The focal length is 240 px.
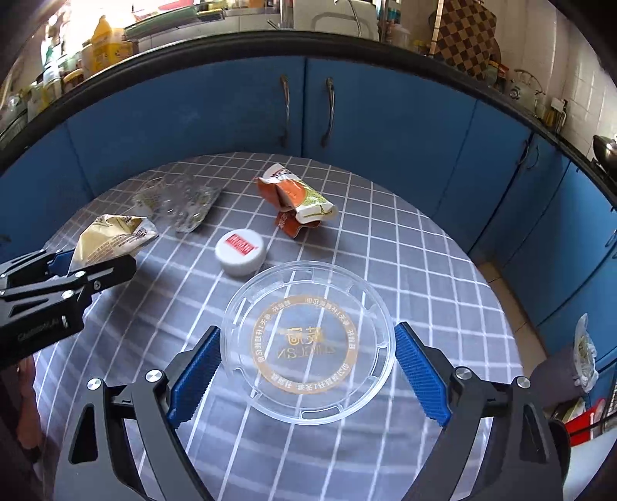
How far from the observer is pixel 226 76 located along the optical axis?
0.226 m

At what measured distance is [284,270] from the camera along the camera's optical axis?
0.138 m

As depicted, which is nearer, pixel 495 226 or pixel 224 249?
pixel 224 249

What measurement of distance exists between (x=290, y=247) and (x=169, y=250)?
0.358ft

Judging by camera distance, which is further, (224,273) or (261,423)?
(224,273)

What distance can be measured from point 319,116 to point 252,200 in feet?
0.628

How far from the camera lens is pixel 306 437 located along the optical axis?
0.106 metres

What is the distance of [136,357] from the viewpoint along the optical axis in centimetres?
12.3

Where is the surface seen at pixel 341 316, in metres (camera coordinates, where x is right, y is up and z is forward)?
(0.018, -0.030, 0.128)

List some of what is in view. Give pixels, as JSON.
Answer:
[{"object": "clear lid", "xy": [308, 342]}]

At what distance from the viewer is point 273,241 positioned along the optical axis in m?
0.197

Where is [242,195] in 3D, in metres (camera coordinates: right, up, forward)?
(-0.069, 0.070, 0.237)

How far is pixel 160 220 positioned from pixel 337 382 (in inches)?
8.71

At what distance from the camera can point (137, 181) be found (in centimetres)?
26.0

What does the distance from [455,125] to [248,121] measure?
409mm

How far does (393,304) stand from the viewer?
0.539 ft

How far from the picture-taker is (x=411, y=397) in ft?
0.396

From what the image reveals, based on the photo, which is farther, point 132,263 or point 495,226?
point 495,226
